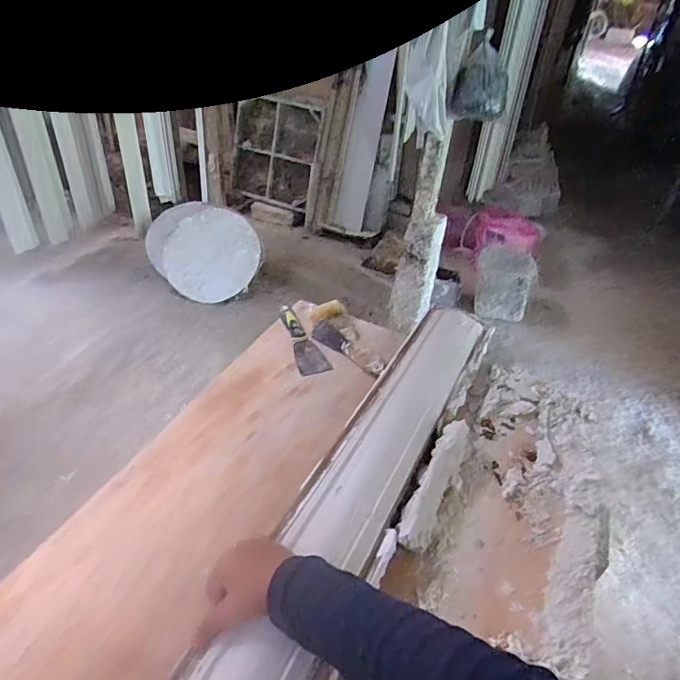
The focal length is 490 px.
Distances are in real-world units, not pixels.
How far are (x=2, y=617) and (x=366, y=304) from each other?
2078 millimetres

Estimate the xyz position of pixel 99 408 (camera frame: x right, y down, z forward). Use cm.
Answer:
(-90.4, 25.5, 183.8)

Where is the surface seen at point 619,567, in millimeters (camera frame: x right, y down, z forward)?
(847, 689, 1485)

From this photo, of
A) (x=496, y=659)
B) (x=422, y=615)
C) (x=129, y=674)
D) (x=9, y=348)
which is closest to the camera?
(x=496, y=659)

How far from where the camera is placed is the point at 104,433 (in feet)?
5.664

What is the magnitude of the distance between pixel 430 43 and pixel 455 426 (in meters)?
1.404

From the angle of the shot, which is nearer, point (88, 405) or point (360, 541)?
point (360, 541)

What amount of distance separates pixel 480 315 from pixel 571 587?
2.133 m

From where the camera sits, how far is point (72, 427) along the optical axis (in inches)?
68.83

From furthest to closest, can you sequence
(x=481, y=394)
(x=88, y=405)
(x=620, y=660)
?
(x=88, y=405)
(x=620, y=660)
(x=481, y=394)

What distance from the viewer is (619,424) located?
2062 millimetres

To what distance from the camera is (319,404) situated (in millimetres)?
786

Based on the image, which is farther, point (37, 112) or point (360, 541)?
point (37, 112)

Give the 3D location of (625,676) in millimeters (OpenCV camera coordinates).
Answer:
(690, 812, 1183)

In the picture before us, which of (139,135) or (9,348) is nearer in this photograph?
(9,348)

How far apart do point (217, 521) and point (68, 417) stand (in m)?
1.437

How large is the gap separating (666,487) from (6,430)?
2376 mm

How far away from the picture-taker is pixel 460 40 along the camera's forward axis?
1603mm

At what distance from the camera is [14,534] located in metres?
1.415

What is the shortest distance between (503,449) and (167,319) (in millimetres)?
1898

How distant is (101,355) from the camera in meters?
2.096

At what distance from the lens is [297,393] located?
2.664ft

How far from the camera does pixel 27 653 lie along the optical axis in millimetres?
496
